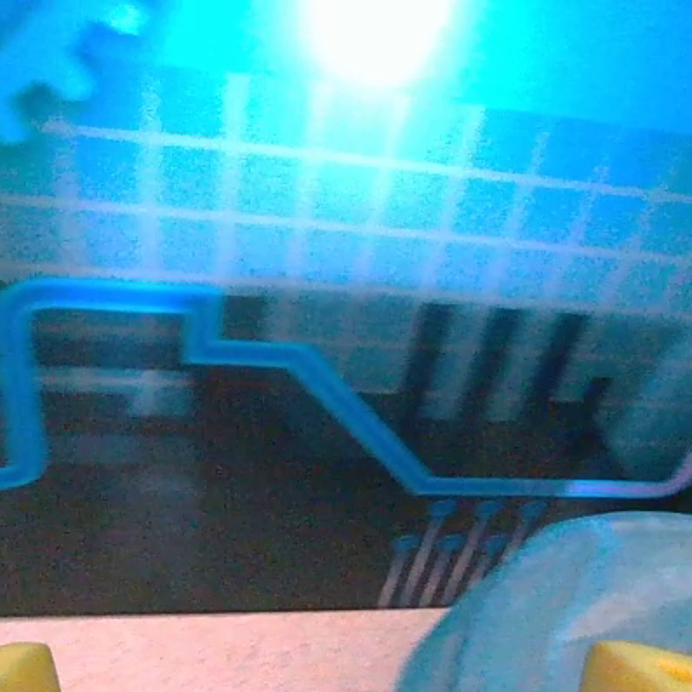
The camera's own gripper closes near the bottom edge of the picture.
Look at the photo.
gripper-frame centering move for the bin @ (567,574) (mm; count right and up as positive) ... (103, -105)
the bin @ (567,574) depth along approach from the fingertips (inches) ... 6.0
